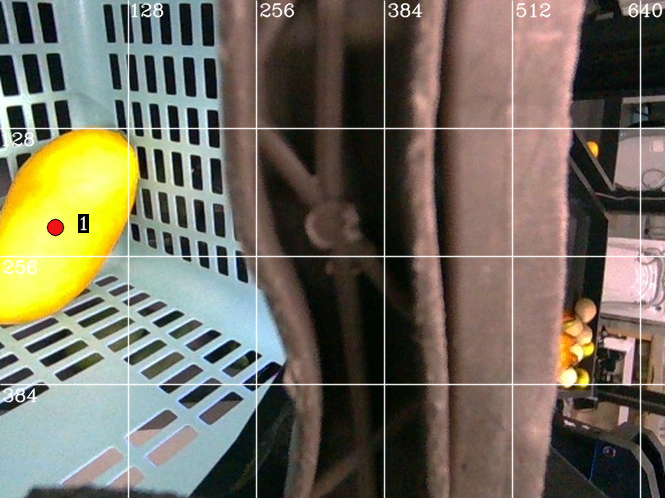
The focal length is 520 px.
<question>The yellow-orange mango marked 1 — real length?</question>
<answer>4.5 in</answer>
